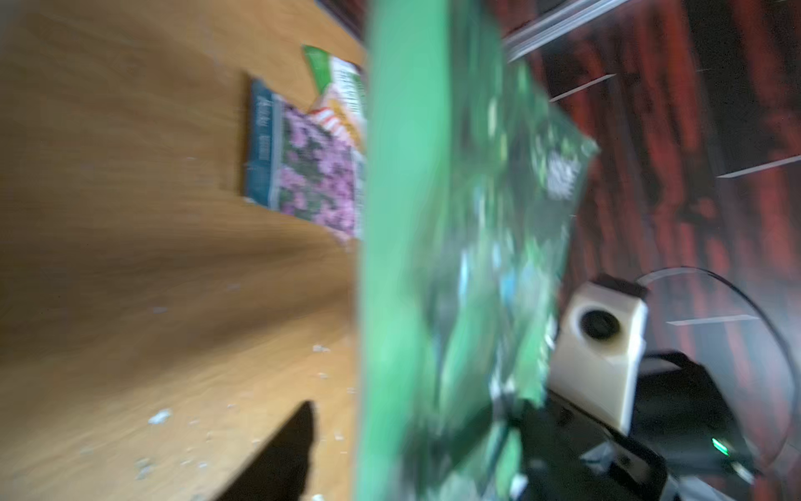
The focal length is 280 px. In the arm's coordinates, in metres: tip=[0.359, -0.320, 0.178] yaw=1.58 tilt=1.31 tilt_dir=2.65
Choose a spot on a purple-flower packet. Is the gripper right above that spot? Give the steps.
Purple-flower packet: at (313, 173)
Where the gripper would land: (167, 422)
Offset right in the image ≈ 0.041 m
Offset up in the image ≈ 0.211 m
Image right, in the arm's axes = (cos(yaw), sin(yaw)) = (cos(1.58), sin(1.58)) = (-0.009, 1.000)
Image up, in the arm's axes = (-sin(yaw), cos(yaw)) = (-1.000, -0.009)
Move = offset right * image right + offset up * image up = 0.041 * (-0.009, 1.000) + 0.211 * (-1.000, -0.009) = (-0.211, 0.039) m
Goal = tip + move = (0.359, -0.320) + (-0.211, 0.039) = (0.148, -0.281) m
Distance to move = sqrt((-0.211)^2 + 0.039^2) = 0.215 m
Lined up (within 0.02 m)? 0.215 >= 0.02, so no
